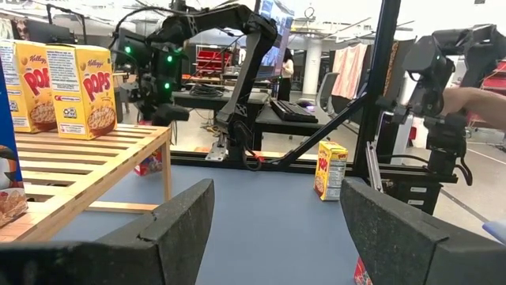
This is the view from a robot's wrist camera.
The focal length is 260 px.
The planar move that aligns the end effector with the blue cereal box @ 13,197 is 17.5 cm to the left and 3.7 cm down.
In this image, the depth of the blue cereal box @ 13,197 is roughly 17.2 cm.
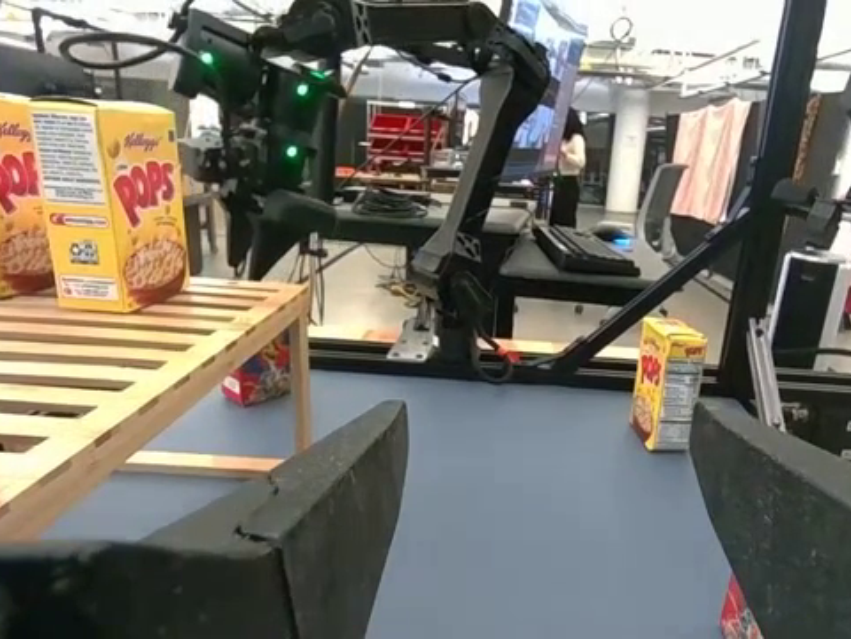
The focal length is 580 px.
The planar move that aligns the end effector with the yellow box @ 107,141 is 23.3 cm to the left and 4.3 cm up.
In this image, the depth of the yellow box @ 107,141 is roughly 32.1 cm.
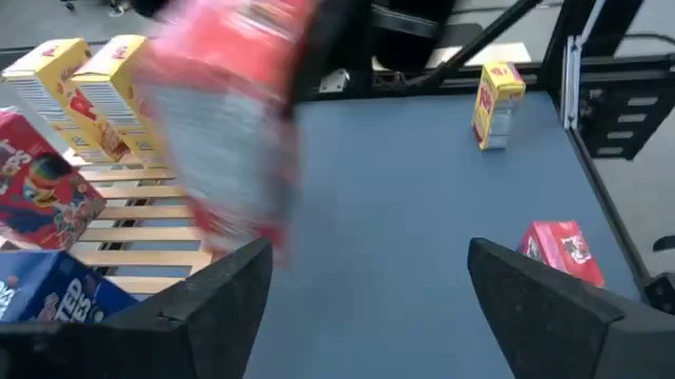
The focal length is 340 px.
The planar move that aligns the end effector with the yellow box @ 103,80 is 22.0 cm to the left and 4.7 cm up.
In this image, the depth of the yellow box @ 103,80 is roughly 29.9 cm.
